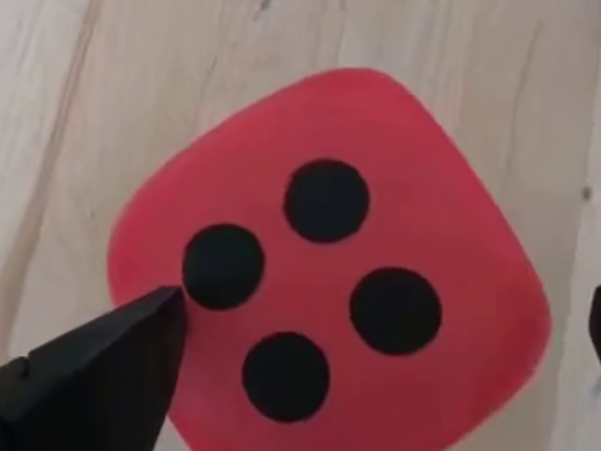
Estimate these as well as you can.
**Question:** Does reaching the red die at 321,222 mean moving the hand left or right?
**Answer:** Left

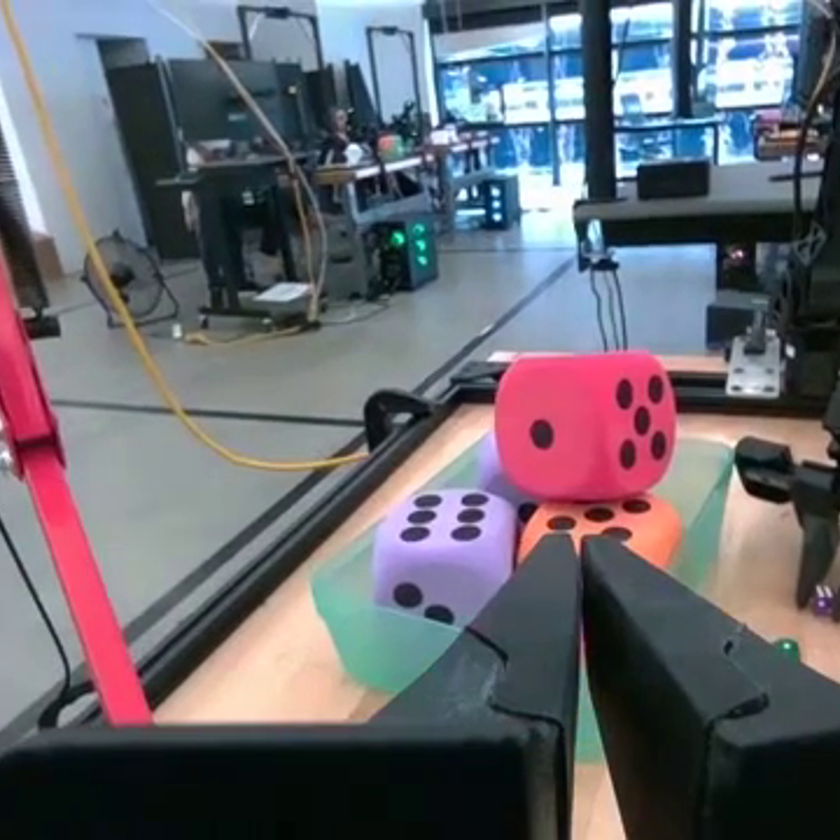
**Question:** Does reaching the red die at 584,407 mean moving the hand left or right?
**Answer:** Right

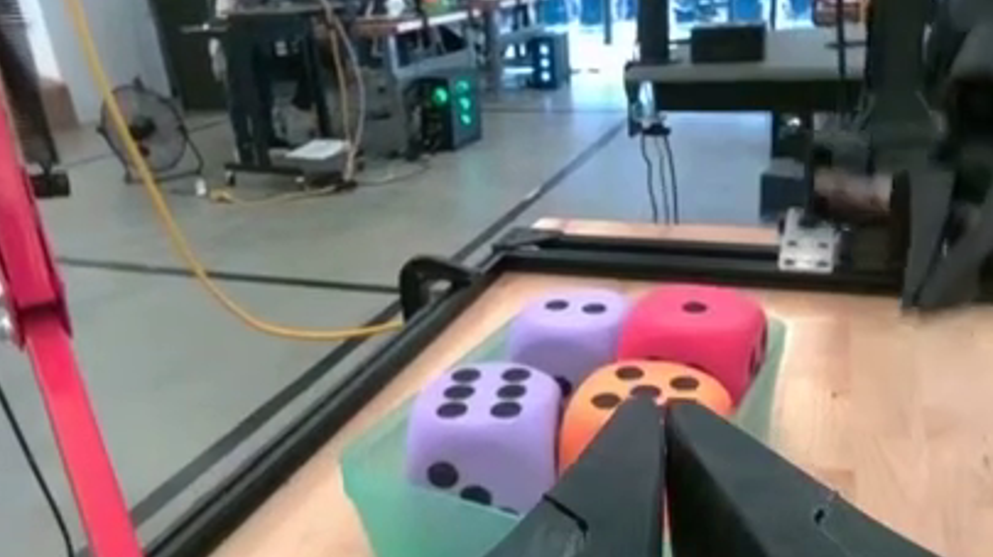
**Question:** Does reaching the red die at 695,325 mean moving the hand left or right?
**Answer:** Right

